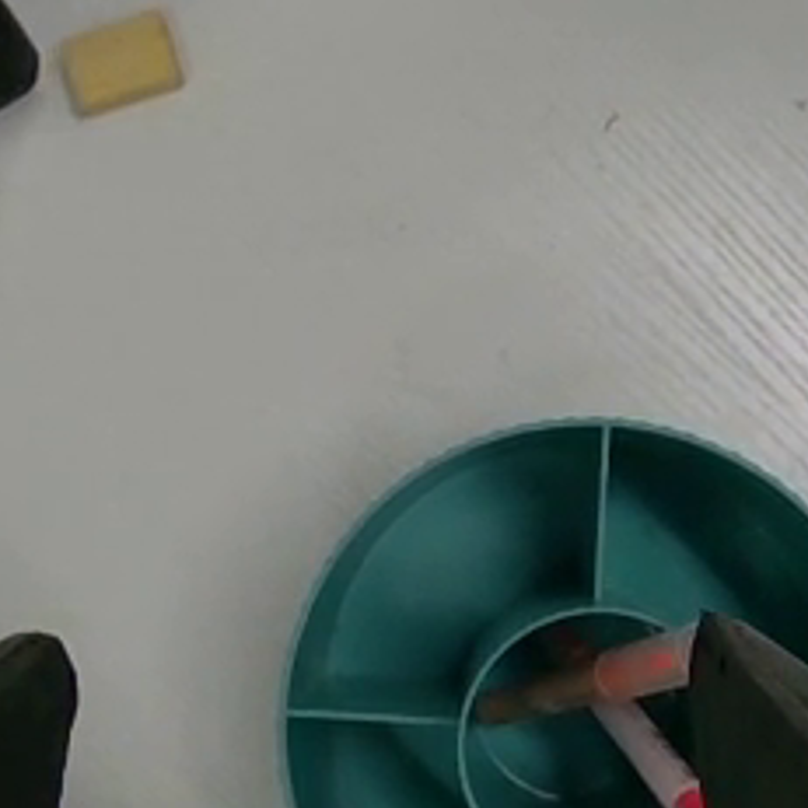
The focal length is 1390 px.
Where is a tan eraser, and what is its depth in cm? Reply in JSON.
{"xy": [120, 61], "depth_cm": 42.2}
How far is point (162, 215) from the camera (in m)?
0.43
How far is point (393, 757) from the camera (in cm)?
38.3
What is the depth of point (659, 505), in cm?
38.7
